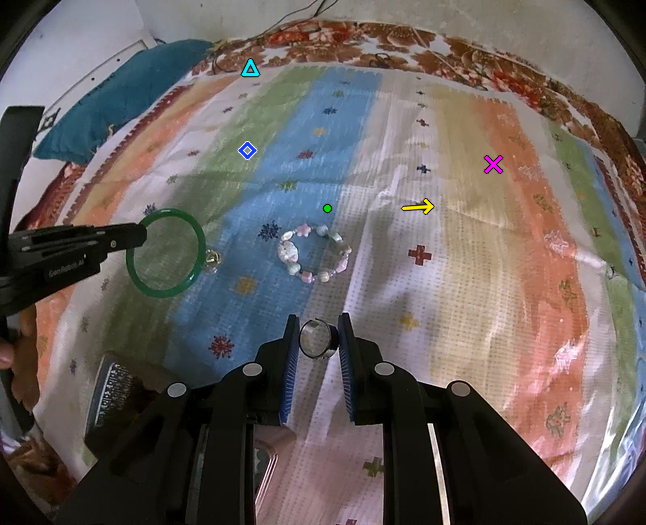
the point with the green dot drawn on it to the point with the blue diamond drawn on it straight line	15.8 cm
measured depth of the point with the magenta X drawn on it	25.3 cm
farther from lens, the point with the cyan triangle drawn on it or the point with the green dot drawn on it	the point with the cyan triangle drawn on it
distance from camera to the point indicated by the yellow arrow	22.4 cm
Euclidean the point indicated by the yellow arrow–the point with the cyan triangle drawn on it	62.2 cm
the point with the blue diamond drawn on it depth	30.0 cm
